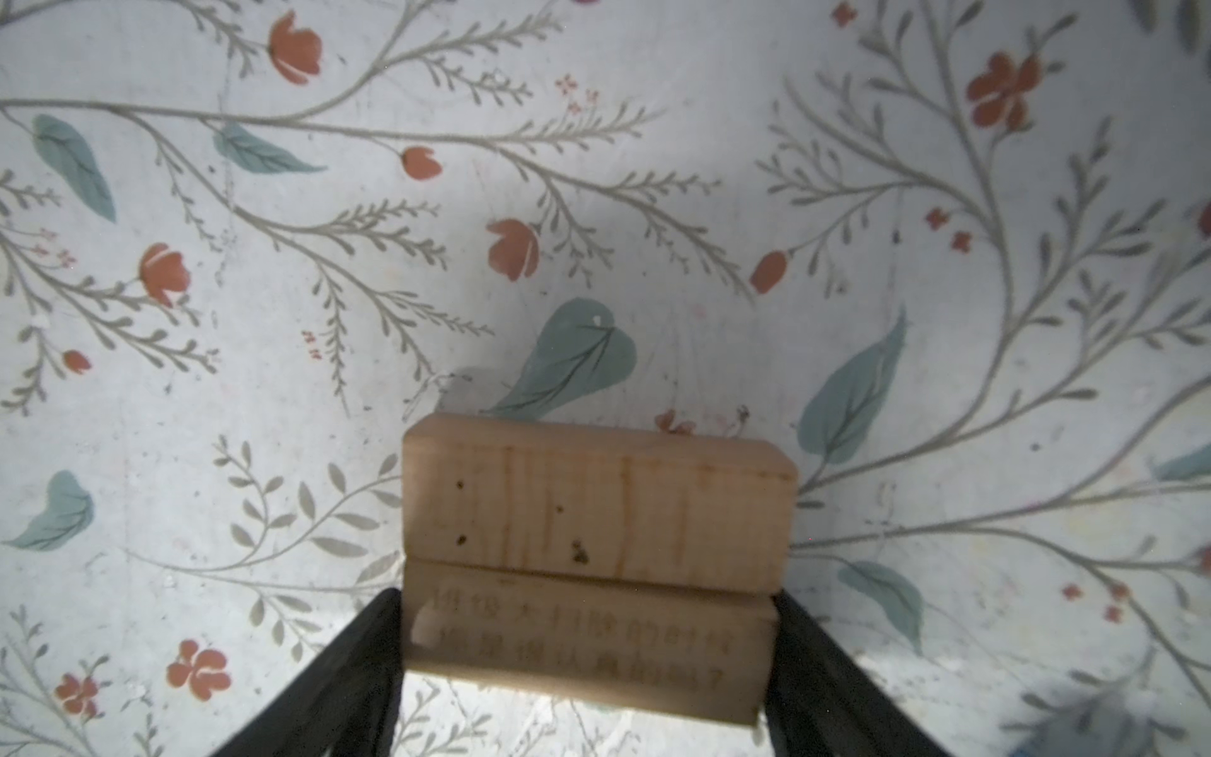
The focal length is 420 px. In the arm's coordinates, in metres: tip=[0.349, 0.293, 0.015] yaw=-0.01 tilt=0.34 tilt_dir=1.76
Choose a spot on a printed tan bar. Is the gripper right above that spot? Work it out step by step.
Printed tan bar: at (584, 645)
Where the gripper would land: (579, 611)
Error right in the picture ≈ 0.002 m
Error up in the picture ≈ 0.001 m
Picture right, in the arm's axes = (cos(yaw), sin(yaw)) = (cos(-0.01), sin(-0.01)) = (1.000, -0.010)
Picture up, in the arm's axes = (-sin(yaw), cos(yaw)) = (0.010, 1.000)
Move = error right × picture right + error up × picture up = 0.002 × (1.000, -0.010) + 0.001 × (0.010, 1.000) = (0.002, 0.001) m
New position = tip + move = (0.349, 0.293) + (0.002, 0.001) = (0.351, 0.294) m
Distance to move = √(0.002² + 0.001²) = 0.002 m
Lined up (within 0.02 m)? 0.002 < 0.02, so yes
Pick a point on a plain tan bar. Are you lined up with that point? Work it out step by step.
Plain tan bar: at (593, 505)
Where the gripper would land: (579, 611)
Error right in the picture ≈ 0.004 m
Error up in the picture ≈ 0.028 m
Picture right, in the arm's axes = (cos(yaw), sin(yaw)) = (cos(-0.01), sin(-0.01)) = (1.000, -0.010)
Picture up, in the arm's axes = (-sin(yaw), cos(yaw)) = (0.010, 1.000)
Move = error right × picture right + error up × picture up = 0.004 × (1.000, -0.010) + 0.028 × (0.010, 1.000) = (0.004, 0.028) m
New position = tip + move = (0.349, 0.293) + (0.004, 0.028) = (0.353, 0.321) m
Distance to move = √(0.004² + 0.028²) = 0.028 m
Lined up (within 0.02 m)? 0.028 ≥ 0.02, so no
